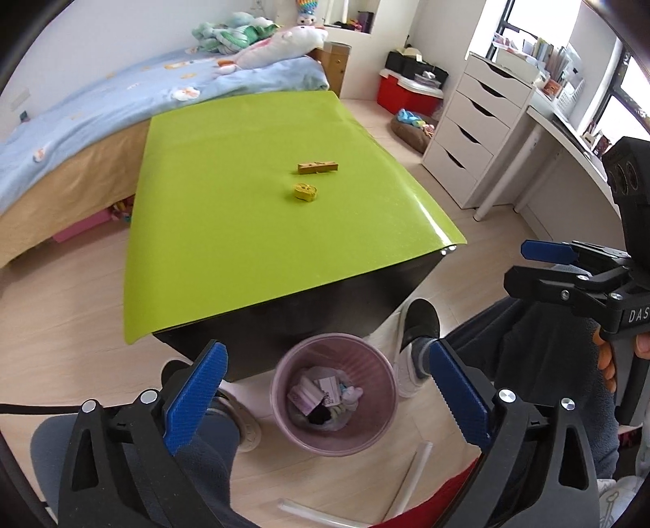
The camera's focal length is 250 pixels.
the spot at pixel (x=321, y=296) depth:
282 mm.
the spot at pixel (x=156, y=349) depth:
516 mm.
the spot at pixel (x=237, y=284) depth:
241 mm.
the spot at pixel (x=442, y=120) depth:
914 mm.
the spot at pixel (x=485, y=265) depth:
865 mm.
